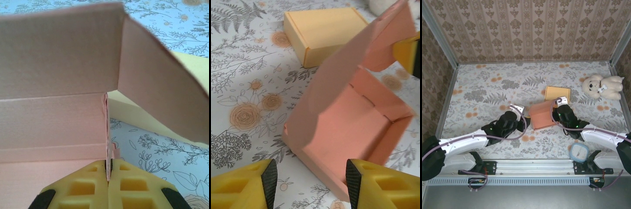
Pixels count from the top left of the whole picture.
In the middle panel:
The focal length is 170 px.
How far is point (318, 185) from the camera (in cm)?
20.0
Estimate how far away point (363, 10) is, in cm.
43.7
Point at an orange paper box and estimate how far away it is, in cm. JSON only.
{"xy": [350, 126], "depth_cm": 24.1}
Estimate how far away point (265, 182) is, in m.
0.073
